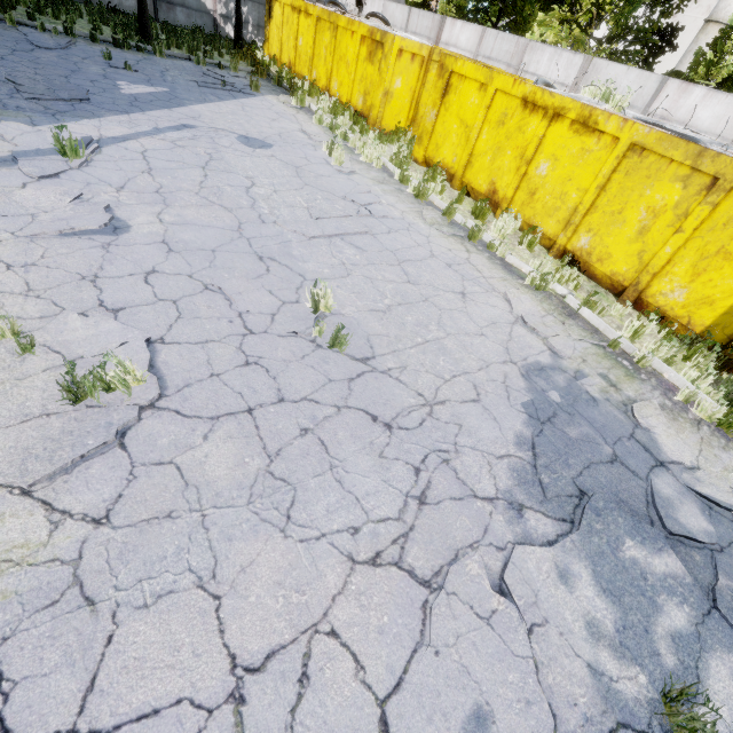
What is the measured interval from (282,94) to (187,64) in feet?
11.5

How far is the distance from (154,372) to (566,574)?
3974 mm

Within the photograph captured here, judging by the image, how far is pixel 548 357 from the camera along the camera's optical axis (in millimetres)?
5258

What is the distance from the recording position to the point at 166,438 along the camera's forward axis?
3.01 metres

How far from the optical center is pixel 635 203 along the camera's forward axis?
22.3 ft

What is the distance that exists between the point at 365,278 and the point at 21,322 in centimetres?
400

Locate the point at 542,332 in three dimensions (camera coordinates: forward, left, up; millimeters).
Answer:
(5551, -2663, 512)

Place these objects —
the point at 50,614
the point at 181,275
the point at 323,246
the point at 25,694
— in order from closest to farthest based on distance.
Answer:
the point at 25,694
the point at 50,614
the point at 181,275
the point at 323,246

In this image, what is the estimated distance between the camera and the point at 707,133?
11031 mm

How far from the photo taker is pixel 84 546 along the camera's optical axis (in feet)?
7.71

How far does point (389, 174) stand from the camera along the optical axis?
32.1ft

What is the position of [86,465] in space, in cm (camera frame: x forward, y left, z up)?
(271, 207, -73)

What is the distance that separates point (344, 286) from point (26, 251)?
3735mm

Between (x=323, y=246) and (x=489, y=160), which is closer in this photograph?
(x=323, y=246)

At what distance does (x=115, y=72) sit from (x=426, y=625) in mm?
14845

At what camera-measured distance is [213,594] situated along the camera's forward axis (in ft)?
7.66

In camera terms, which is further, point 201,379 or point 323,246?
point 323,246

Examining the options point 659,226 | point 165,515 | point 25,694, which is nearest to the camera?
point 25,694

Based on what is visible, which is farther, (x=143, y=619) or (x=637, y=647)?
(x=637, y=647)

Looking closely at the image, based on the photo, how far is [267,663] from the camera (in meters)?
2.16

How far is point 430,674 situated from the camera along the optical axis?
2.30 metres

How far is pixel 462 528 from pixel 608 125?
7947 millimetres

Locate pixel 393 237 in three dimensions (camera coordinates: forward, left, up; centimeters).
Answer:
(693, -51, 244)
